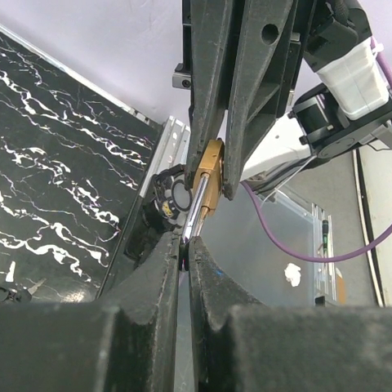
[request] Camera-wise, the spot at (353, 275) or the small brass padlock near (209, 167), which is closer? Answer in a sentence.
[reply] In this photo, of the spot at (353, 275) and the small brass padlock near (209, 167), the one closer to the camera is the small brass padlock near (209, 167).
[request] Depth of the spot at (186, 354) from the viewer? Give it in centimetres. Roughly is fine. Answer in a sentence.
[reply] The estimated depth of the spot at (186, 354) from the camera is 60 centimetres.
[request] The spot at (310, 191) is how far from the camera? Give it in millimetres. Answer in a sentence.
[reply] From the lens, the spot at (310, 191) is about 2569 millimetres away.
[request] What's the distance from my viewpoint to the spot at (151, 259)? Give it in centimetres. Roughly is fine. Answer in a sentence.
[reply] From the lens, the spot at (151, 259) is about 11 centimetres away.
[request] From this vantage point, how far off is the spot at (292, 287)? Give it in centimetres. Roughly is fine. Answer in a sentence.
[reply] In camera coordinates, the spot at (292, 287) has a depth of 84 centimetres.
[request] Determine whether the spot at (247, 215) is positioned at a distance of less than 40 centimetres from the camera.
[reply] No.
